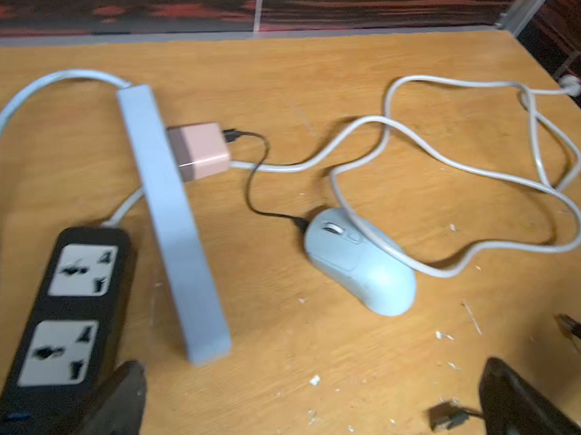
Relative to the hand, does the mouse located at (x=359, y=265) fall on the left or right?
right
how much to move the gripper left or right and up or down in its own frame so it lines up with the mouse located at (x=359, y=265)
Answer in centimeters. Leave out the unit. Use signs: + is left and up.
[-4.4, -9.4]
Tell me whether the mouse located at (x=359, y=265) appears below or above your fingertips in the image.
above
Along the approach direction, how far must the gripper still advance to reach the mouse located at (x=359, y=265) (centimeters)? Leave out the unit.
15.7
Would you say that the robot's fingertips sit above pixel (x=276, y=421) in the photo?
yes
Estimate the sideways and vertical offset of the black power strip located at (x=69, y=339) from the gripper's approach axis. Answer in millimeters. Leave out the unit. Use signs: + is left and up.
[+148, -90]
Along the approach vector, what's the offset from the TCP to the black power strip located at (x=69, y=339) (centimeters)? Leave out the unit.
8.6
